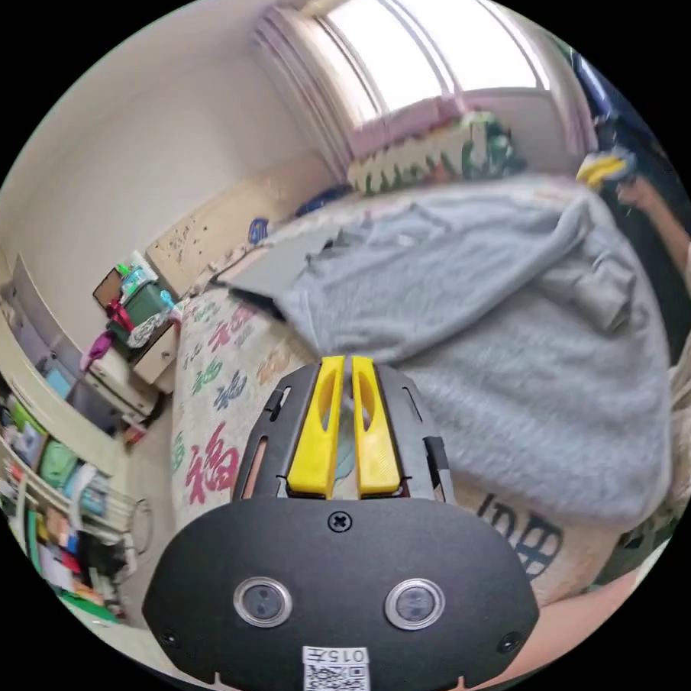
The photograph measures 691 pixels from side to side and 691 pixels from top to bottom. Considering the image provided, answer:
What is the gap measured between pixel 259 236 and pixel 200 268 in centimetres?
84.7

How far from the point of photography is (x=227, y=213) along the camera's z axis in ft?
7.504

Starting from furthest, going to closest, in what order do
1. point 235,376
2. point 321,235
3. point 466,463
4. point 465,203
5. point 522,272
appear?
1. point 321,235
2. point 465,203
3. point 235,376
4. point 522,272
5. point 466,463

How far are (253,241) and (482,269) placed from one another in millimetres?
2787

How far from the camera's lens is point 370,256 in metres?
0.585

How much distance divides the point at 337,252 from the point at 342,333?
411 mm

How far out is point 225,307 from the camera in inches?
41.52

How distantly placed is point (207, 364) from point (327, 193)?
9.080 ft

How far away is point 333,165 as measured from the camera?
2.587 meters

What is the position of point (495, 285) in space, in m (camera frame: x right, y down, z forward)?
(0.265, -0.108, 0.318)

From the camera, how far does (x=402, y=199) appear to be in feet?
3.567

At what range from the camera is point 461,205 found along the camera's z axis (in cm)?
62.3

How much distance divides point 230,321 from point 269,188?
276.1cm

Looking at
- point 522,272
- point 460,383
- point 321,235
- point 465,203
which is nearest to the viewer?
point 460,383

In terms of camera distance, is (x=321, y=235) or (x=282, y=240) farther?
(x=282, y=240)

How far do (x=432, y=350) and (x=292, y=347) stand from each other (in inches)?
11.08

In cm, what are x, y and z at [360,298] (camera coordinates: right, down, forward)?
(3.3, -10.1, 45.6)

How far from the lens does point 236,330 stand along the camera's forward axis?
72.9 centimetres

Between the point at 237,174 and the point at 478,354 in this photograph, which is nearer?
the point at 478,354

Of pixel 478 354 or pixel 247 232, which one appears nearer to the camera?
pixel 478 354

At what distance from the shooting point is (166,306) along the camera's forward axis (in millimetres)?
1736

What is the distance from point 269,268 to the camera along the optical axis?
1090 mm

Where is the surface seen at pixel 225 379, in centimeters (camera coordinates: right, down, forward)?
(-32.2, 8.9, 51.9)
